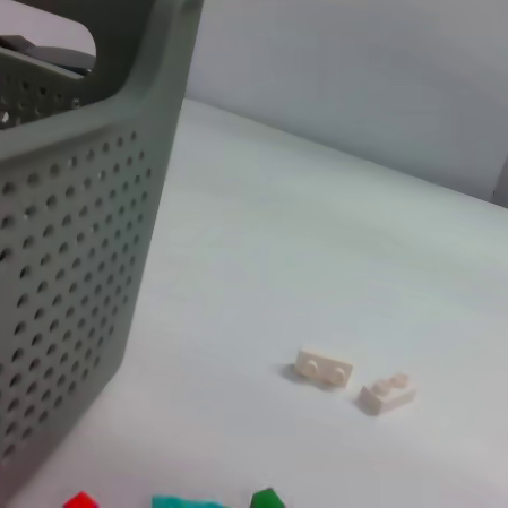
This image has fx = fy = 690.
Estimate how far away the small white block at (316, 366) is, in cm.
38.3
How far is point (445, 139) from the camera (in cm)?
80.3
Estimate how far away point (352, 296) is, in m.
0.491
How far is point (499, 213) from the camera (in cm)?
75.1
